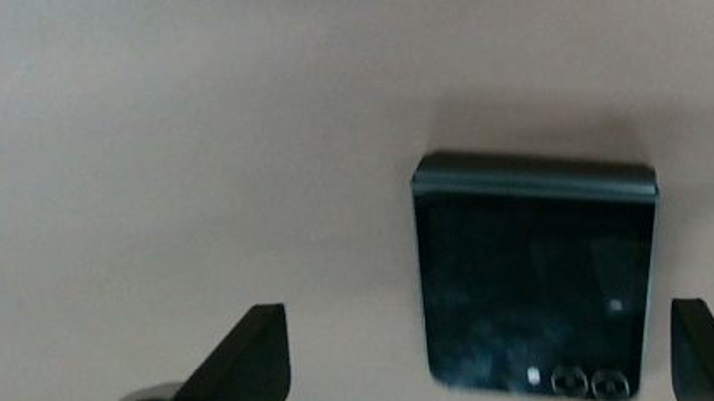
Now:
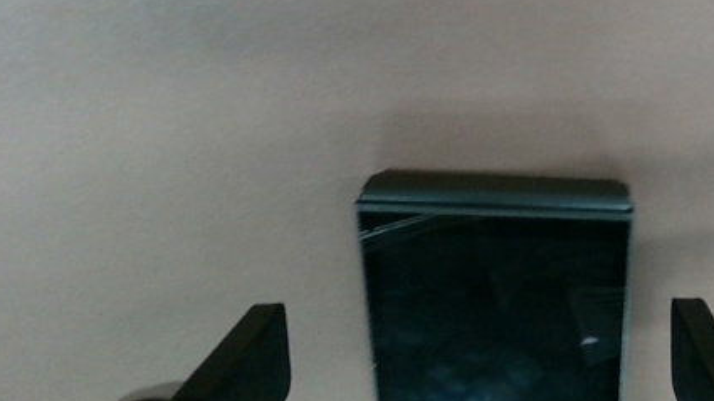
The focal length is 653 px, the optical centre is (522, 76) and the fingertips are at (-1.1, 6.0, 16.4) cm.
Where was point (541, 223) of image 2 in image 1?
[576, 204]
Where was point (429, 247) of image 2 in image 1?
[475, 219]
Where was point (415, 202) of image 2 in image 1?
[464, 181]
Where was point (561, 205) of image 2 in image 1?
[594, 187]
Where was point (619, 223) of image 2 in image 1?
[646, 205]
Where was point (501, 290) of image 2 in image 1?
[538, 257]
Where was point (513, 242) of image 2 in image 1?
[550, 218]
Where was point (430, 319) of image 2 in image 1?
[475, 281]
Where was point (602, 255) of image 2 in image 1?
[629, 231]
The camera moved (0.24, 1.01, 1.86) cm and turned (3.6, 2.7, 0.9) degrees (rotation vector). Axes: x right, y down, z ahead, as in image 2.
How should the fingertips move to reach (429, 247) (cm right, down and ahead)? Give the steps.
Same point in image 1: (475, 219)
Lens distortion: small
Without the rotation = (475, 219) rotated by (-3.6, -2.7, -0.9) degrees = (446, 264)
Parallax in x = 446 - 429 = 17 px
Pixels from centre = 446 - 522 = -76 px
Depth = (focal length * move right - pixels from centre * move ahead) / parallax = (653 * 0.24 - (-76) * 1.86) / 17 = (156.72 - (-141.36)) / 17 = 298.08 / 17 = 17.5 cm
Right of the camera = (x - centre x) * depth / focal length = (429 - 522) * 17.5 / 653 = -2.5 cm
Down from the camera = (y - centre y) * depth / focal length = (247 - 76) * 17.5 / 653 = 4.6 cm
Offset = (right, down, depth) - fingertips = (-2.5, 4.6, 17.5) - (-1.1, 6.0, 16.4) = (-1.4, -1.4, 1.1) cm
Between the fingers? maybe
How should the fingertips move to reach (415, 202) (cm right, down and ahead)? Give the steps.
Same point in image 1: (464, 181)
Lens distortion: small
Without the rotation = (464, 181) rotated by (-3.6, -2.7, -0.9) degrees = (434, 225)
Parallax in y = 225 - 202 = 23 px
Pixels from centre = 225 - 76 = 149 px
Depth = (focal length * move down - pixels from centre * move ahead) / parallax = (653 * 1.01 - 149 * 1.86) / 23 = (659.53 - 277.14) / 23 = 382.39 / 23 = 16.6 cm
Right of the camera = (x - centre x) * depth / focal length = (415 - 522) * 16.6 / 653 = -2.7 cm
Down from the camera = (y - centre y) * depth / focal length = (202 - 76) * 16.6 / 653 = 3.2 cm
Offset = (right, down, depth) - fingertips = (-2.7, 3.2, 16.6) - (-1.1, 6.0, 16.4) = (-1.6, -2.8, 0.2) cm
Between the fingers? no
